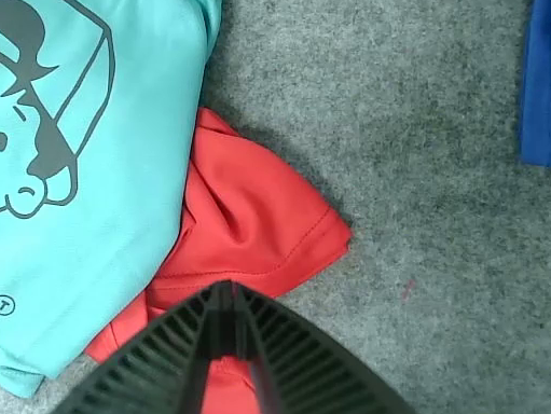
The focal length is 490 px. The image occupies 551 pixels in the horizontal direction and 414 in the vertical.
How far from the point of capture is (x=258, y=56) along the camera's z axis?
0.275 m

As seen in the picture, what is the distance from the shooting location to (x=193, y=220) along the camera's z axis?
9.24 inches

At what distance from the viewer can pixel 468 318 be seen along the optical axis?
0.258 m

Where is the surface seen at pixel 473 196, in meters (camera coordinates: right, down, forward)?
(0.105, -0.005, 0.261)

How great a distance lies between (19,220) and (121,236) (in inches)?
2.25

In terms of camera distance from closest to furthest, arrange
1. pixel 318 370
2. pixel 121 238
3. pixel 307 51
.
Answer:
pixel 318 370 → pixel 121 238 → pixel 307 51

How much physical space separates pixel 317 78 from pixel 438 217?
10.0 cm

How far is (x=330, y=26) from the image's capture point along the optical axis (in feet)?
0.893

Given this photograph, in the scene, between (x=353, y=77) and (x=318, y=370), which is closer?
(x=318, y=370)

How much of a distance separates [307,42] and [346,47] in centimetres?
2.2

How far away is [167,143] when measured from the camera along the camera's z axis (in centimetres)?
23.1

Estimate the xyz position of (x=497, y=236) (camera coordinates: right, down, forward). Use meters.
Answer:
(0.116, 0.016, 0.259)

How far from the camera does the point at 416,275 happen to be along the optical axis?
261 mm

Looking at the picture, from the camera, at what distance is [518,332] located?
10.05 inches

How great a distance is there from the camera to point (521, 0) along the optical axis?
0.868ft

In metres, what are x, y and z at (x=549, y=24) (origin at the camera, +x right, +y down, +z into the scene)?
(0.135, -0.090, 0.245)

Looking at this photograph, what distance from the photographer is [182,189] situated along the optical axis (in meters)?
0.230

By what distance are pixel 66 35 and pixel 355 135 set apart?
0.529ft

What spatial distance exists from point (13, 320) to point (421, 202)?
22.1 centimetres

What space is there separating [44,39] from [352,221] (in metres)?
0.189

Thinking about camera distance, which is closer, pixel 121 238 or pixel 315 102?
pixel 121 238

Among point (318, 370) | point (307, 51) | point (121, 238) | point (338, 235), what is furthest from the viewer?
point (307, 51)

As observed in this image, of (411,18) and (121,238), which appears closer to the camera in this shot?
(121,238)
